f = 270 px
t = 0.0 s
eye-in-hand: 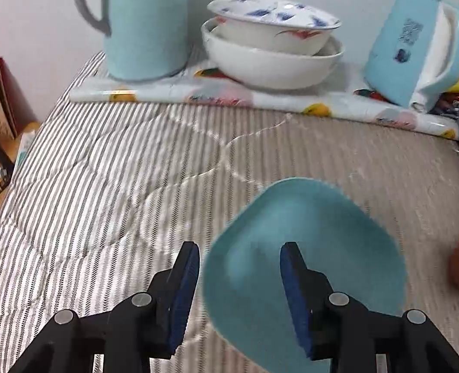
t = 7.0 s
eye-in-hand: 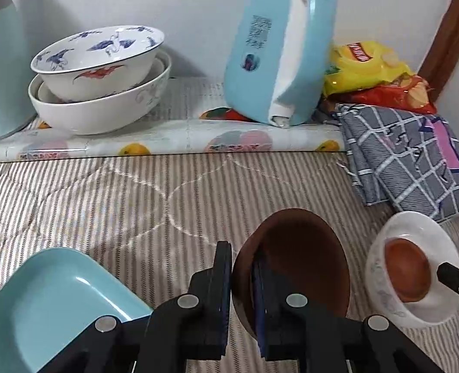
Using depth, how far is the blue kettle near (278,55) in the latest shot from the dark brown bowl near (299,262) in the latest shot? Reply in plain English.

Approximately 9.7 inches.

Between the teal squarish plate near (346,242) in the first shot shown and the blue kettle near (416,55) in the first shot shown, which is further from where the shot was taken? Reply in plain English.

I think the blue kettle.

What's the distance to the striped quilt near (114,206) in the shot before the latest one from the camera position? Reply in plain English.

Around 9.2 inches.

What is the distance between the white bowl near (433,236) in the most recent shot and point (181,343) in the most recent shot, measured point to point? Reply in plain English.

About 11.4 inches apart.

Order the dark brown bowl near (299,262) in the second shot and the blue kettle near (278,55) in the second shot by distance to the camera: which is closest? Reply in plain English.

The dark brown bowl.

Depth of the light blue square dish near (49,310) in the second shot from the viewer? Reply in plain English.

The light blue square dish near (49,310) in the second shot sits about 6.6 inches away.

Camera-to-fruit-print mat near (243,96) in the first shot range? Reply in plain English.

The depth is 12.1 inches.

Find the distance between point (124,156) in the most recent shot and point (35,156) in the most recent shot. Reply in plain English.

About 4.8 inches apart.

